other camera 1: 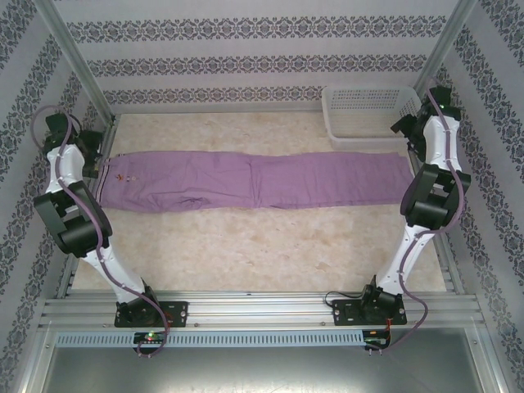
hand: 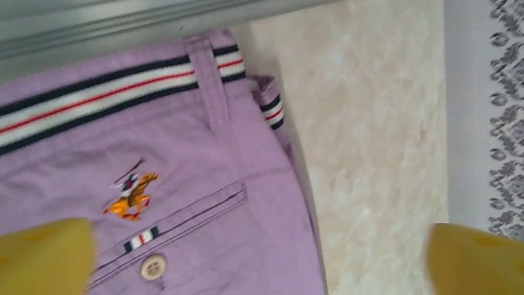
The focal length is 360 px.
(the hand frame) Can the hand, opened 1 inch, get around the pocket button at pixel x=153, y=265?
yes
